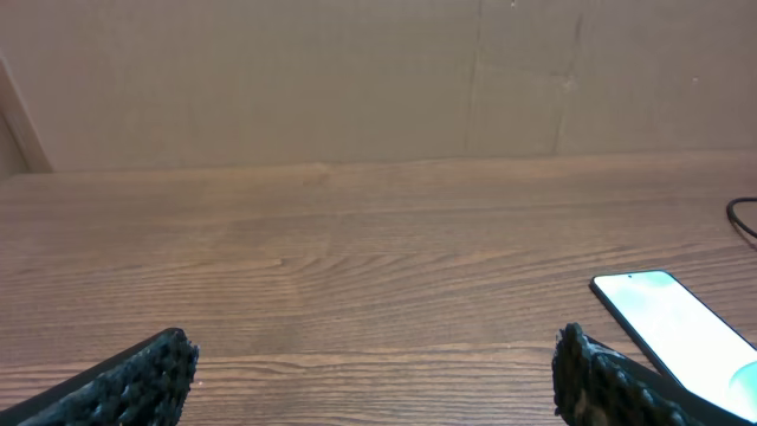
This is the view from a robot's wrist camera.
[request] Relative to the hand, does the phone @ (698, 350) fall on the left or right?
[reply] Right.
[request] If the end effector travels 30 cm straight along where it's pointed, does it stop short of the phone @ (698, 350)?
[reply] No.
